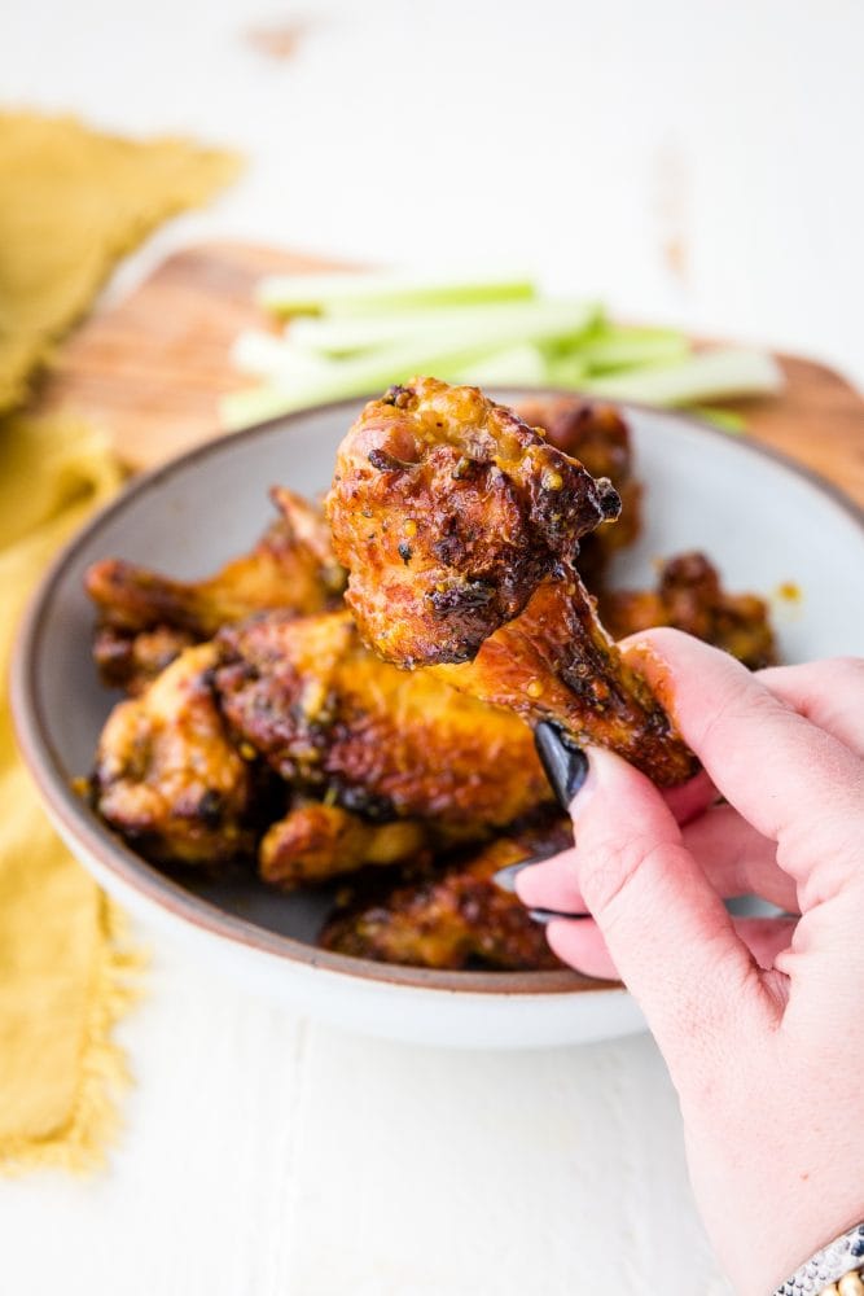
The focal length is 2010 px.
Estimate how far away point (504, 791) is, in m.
0.416
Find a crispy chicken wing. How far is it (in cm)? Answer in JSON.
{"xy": [498, 550], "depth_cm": 32.6}
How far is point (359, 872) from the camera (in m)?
0.436
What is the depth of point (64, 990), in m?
0.452
